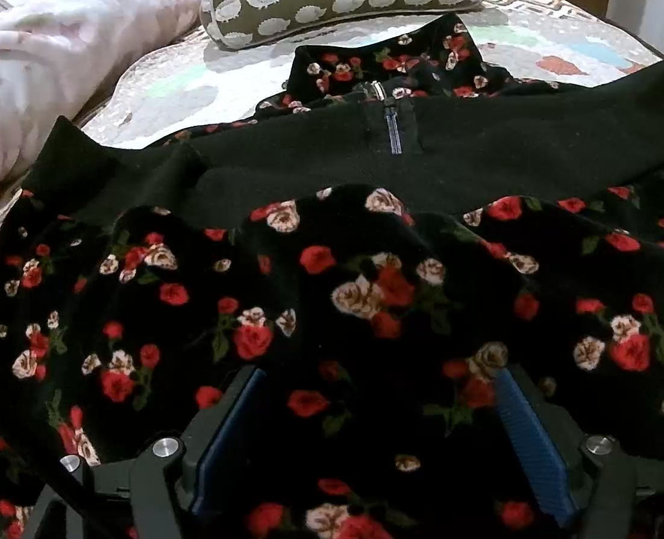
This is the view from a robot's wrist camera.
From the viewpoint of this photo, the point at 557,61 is 31.6cm away.
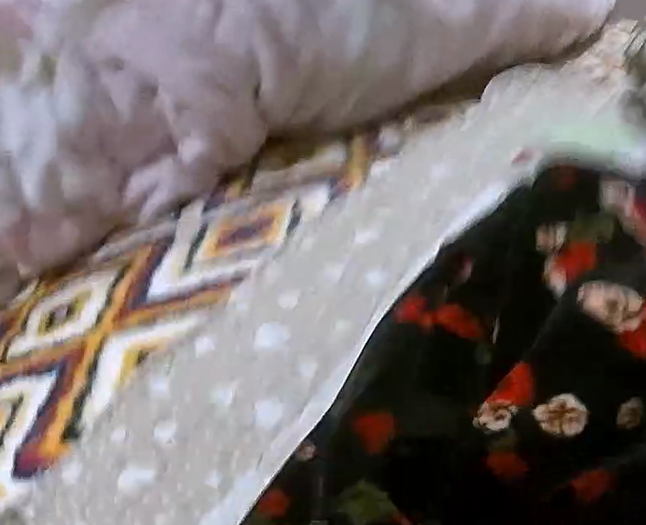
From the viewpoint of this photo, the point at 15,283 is 41.0cm away.
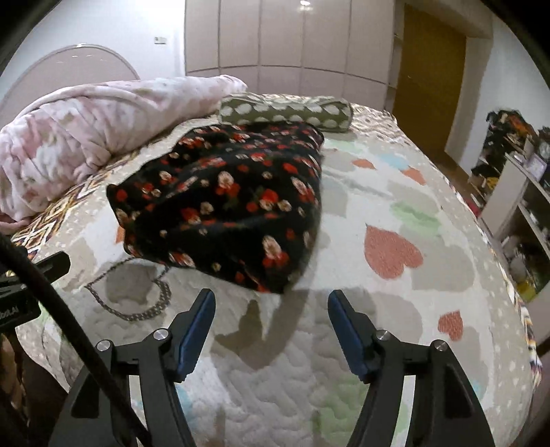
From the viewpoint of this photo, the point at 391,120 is 102.9cm away.
